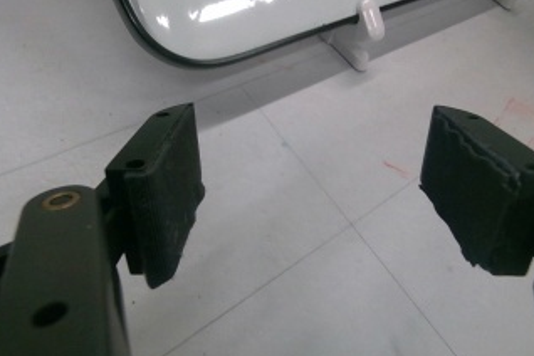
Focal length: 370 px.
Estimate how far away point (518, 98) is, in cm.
23.6
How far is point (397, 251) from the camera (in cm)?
16.0
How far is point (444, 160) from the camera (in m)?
0.101
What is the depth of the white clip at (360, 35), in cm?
21.1
